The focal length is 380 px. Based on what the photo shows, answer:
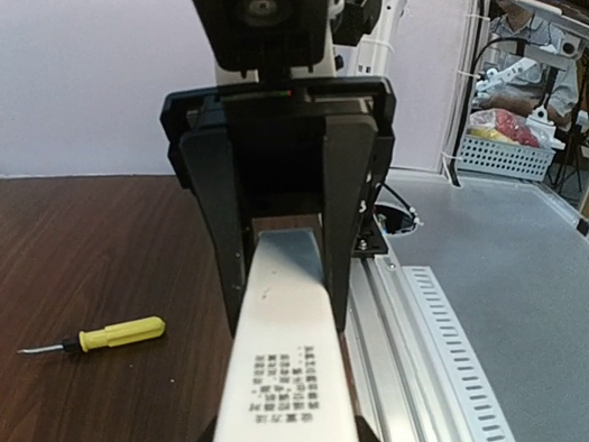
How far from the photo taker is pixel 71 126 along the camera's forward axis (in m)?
0.655

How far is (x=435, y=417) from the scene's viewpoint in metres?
0.266

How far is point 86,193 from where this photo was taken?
0.579 m

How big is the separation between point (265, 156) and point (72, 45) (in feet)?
2.174

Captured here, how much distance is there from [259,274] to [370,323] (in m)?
0.265

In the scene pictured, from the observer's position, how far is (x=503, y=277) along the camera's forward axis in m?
0.442

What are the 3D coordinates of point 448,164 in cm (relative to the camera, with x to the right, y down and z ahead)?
(31.1, -11.6, 71.8)

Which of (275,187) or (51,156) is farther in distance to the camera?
(51,156)

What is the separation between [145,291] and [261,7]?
1.170 feet

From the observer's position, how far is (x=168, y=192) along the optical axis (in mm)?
595

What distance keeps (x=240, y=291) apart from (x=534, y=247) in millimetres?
557

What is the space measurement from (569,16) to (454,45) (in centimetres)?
23.4

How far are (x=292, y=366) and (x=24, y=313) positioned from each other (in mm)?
385

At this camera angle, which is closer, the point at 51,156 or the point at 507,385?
the point at 507,385

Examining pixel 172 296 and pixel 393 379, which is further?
pixel 172 296

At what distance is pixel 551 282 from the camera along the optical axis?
0.435 metres

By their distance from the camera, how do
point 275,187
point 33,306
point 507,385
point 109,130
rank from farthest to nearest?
point 109,130 > point 33,306 > point 507,385 > point 275,187

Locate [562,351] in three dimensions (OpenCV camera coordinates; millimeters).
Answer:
(295, 139, 325)

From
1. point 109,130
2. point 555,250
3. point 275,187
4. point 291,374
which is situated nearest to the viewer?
point 291,374

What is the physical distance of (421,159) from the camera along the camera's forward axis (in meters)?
0.733

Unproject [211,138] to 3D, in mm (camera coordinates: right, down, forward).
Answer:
(-31, -31, 138)

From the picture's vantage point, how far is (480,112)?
711 millimetres

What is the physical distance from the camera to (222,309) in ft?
1.217
